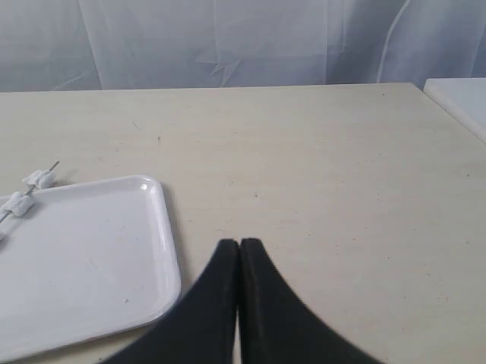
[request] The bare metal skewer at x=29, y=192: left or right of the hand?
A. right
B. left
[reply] B
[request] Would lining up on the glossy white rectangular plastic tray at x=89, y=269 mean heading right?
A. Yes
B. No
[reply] B
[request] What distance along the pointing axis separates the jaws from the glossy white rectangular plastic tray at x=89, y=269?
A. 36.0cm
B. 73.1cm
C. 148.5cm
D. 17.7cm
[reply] D
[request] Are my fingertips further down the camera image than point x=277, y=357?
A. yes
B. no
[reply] B
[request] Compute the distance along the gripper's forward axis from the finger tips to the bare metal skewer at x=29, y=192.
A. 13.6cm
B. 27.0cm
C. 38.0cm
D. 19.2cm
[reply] B
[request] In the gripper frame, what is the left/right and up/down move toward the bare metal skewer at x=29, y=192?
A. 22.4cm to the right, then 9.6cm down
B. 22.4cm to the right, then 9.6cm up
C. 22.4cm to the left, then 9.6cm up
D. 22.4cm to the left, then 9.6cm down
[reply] D
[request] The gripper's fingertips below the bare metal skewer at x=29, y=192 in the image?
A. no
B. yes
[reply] B
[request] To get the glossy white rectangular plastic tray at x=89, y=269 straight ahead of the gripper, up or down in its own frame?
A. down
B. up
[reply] A
